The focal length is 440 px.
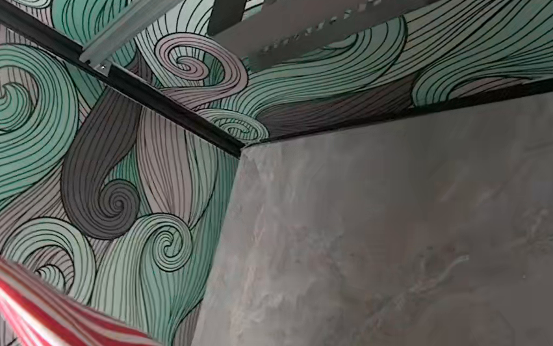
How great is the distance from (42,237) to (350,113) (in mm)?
604

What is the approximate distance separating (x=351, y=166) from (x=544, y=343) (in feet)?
1.197

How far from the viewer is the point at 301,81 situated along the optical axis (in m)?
0.782

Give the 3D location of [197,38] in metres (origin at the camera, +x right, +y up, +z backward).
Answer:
(-0.133, 0.203, -0.726)

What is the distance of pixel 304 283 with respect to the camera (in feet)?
2.431

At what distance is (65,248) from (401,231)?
1.947 feet

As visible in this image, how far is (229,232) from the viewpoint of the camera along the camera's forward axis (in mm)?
941

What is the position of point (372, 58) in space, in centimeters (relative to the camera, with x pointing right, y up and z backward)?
(13.4, 15.4, -68.5)

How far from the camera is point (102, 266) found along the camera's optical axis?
32.65 inches

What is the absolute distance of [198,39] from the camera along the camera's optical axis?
724mm

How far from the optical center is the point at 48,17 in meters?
0.743

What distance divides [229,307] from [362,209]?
0.325 meters

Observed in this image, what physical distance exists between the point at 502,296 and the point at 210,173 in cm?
65.7

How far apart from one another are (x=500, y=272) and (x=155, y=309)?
651 millimetres

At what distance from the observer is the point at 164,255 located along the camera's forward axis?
930 mm

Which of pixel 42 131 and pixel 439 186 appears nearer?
pixel 439 186

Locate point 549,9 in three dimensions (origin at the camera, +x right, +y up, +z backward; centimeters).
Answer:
(29.3, 16.5, -54.5)

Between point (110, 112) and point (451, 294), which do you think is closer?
point (451, 294)

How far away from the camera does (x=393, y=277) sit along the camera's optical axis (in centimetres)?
63.3

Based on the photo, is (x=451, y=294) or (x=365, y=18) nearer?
(x=365, y=18)

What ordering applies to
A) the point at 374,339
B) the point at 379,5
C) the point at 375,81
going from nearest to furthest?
the point at 379,5 < the point at 374,339 < the point at 375,81

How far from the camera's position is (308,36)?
37.8 cm

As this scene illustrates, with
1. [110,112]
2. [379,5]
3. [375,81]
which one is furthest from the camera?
[110,112]
